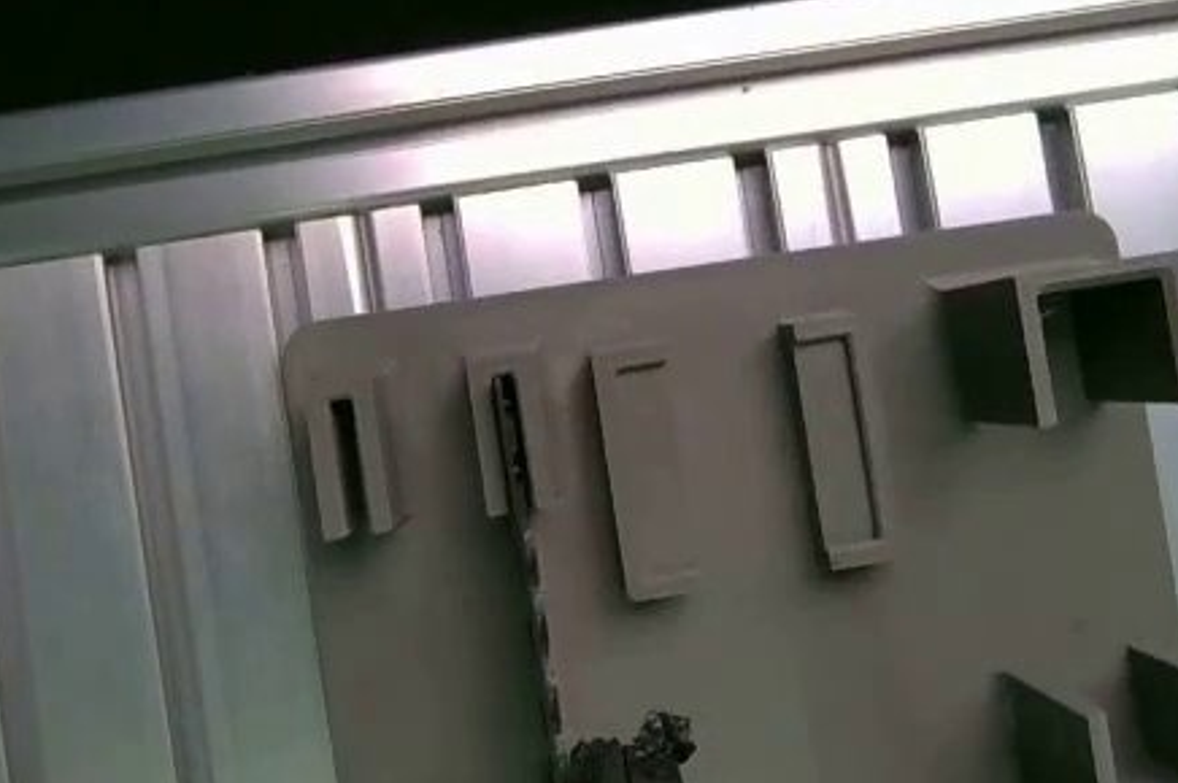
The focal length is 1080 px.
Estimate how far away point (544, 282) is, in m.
0.264
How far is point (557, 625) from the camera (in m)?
0.256
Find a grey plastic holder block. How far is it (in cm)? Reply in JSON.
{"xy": [1133, 319], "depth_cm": 23.9}
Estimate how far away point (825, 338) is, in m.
0.251
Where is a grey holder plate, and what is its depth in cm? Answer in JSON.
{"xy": [833, 495], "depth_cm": 24.9}
